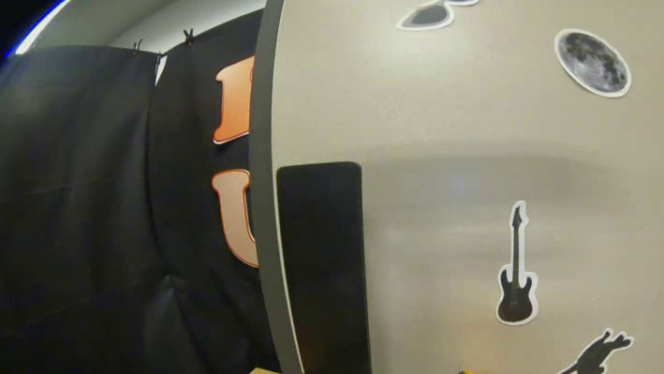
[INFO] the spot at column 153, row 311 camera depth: 29 inches
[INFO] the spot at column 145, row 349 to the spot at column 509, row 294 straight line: 39 inches
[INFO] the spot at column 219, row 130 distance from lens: 32 inches
